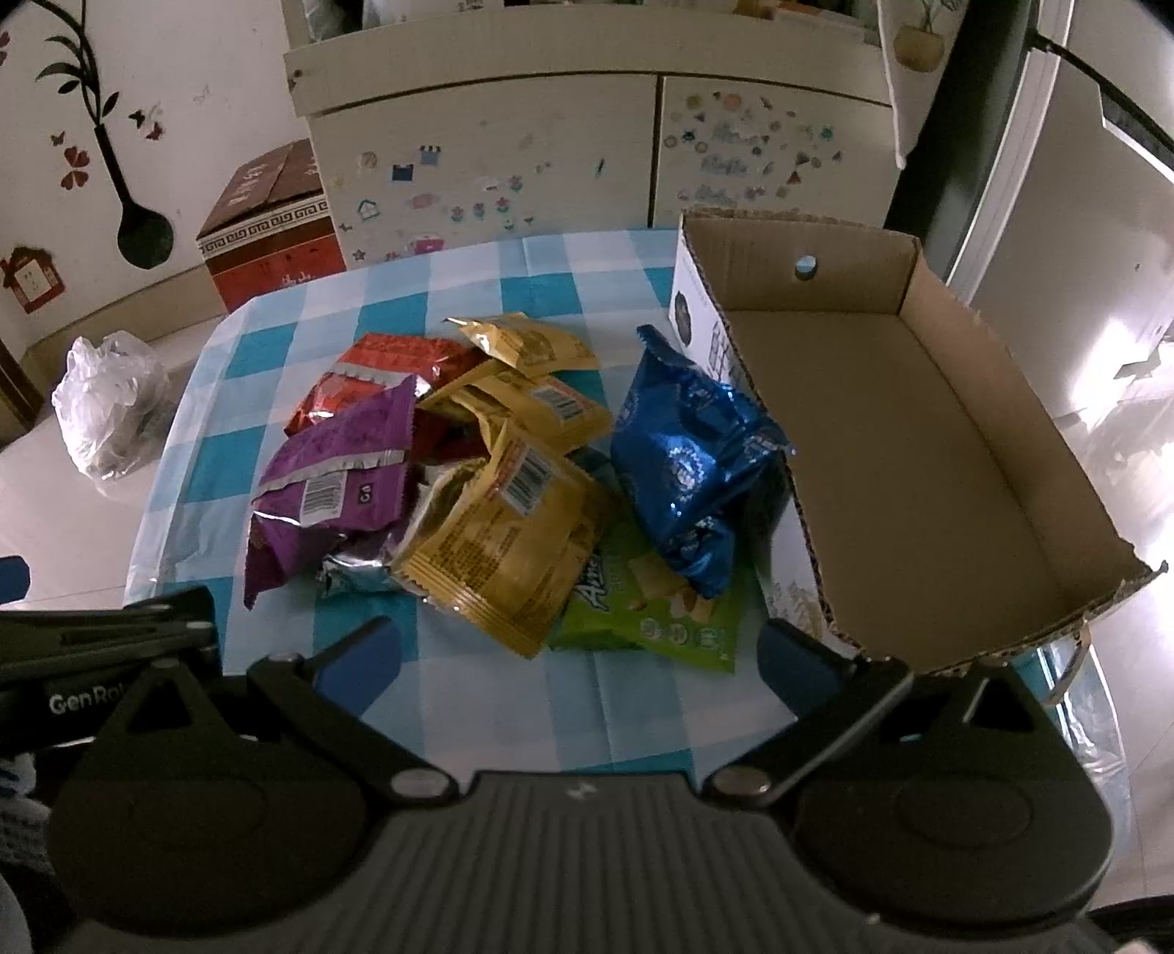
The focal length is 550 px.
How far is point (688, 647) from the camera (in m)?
0.216
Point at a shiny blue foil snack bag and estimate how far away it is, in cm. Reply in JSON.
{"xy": [690, 442], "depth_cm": 19.7}
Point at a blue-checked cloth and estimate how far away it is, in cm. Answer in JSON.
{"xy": [467, 704], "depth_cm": 21.9}
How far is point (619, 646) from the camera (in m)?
0.227
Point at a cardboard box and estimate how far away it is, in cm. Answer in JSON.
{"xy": [943, 531], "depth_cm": 25.6}
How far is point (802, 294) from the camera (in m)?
0.346
